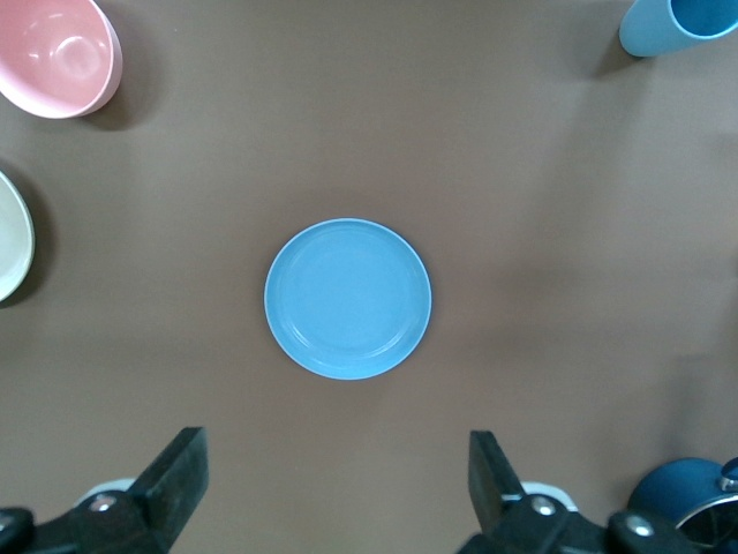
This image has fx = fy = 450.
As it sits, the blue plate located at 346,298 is fifteen millimetres tall.
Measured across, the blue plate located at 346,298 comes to one hundred ninety-eight millimetres.
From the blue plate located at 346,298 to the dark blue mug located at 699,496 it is four hundred eighty-eight millimetres.
